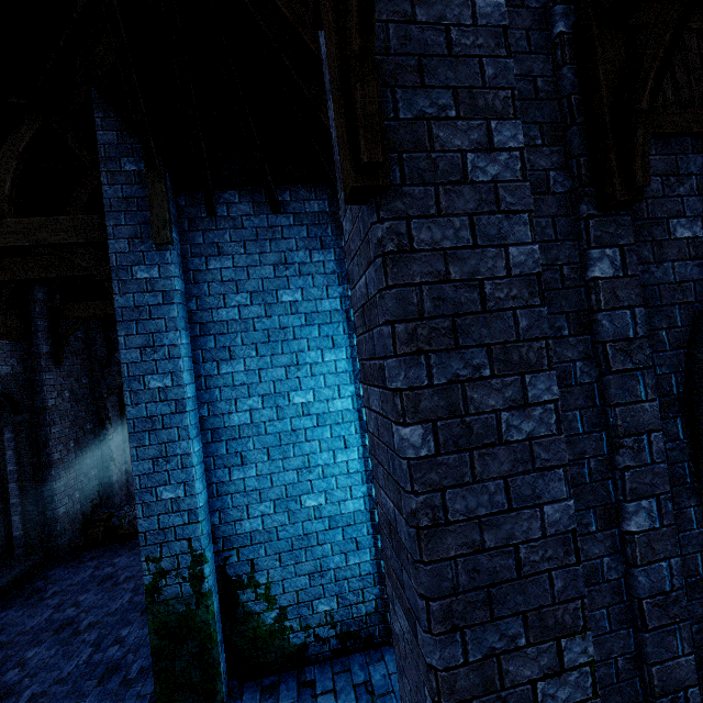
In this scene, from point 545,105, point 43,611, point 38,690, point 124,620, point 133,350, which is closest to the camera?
point 545,105

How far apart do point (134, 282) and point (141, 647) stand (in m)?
6.07

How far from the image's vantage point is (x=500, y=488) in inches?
79.8

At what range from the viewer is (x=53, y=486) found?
949 cm

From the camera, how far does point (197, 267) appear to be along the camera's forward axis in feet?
16.9

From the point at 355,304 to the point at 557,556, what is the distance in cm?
211

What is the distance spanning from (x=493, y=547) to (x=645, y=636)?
183 cm

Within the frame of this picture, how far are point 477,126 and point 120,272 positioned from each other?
4.66 metres

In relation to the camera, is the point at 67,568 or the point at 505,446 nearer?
the point at 505,446

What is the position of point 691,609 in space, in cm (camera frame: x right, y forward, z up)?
(269, 278, -204)

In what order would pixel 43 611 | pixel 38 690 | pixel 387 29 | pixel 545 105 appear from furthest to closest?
pixel 43 611 > pixel 38 690 > pixel 545 105 > pixel 387 29

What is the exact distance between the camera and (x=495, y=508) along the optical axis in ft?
6.62

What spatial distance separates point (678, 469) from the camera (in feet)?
9.24

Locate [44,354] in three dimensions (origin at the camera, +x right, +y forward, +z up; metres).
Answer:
(-8.46, 9.69, -0.08)

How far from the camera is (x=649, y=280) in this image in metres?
2.86

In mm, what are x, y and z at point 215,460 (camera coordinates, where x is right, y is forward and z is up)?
(-1960, 5078, -1579)

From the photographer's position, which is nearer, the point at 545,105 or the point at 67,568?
the point at 545,105

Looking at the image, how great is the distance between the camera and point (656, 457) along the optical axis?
2.71 meters

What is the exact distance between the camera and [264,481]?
517cm

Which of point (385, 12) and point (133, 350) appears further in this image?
point (133, 350)

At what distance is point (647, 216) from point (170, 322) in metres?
5.30

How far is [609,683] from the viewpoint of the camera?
2631 mm

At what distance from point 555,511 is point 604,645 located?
5.09ft
